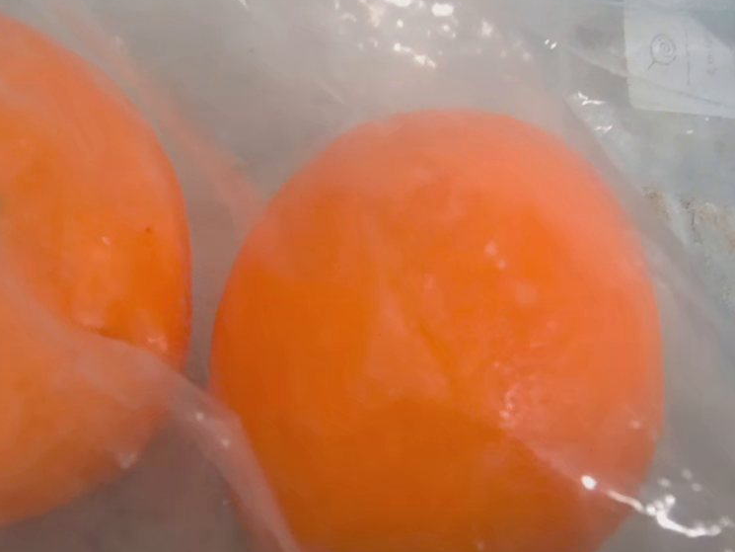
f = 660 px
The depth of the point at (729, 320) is 0.200 meters.
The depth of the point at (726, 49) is 0.238 meters.
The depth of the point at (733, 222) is 0.214 meters.
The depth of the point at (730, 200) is 0.217 meters.
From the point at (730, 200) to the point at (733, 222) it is 0.007 meters.
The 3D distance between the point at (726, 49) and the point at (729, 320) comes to 0.097 meters.
